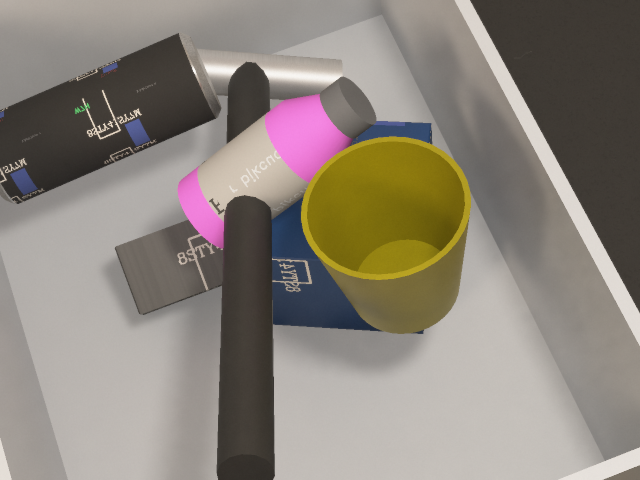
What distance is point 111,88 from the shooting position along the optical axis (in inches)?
31.27

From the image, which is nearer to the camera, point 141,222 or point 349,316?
point 349,316

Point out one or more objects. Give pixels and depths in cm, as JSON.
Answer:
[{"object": "can", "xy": [103, 117], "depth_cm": 79.3}, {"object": "cup", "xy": [391, 230], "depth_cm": 75.8}]

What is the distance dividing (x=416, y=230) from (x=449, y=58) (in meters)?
0.112

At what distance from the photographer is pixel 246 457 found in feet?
1.975

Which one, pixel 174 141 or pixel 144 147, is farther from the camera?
pixel 174 141

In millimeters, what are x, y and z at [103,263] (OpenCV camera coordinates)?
(-134, 15, 883)

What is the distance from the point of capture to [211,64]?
84.6 centimetres

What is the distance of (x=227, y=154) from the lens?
75.0 cm

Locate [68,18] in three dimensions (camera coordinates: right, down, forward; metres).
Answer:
(-0.149, -0.131, 0.846)

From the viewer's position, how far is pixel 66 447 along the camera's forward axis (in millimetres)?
828

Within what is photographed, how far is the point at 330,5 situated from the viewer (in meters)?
0.925

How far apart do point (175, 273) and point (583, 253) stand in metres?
0.255

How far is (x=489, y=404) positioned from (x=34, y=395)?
10.19 inches

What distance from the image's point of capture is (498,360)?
0.828 m

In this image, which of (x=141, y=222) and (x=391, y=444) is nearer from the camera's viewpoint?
(x=391, y=444)

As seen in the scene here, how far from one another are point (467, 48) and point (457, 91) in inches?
2.46

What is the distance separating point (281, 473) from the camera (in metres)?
0.808
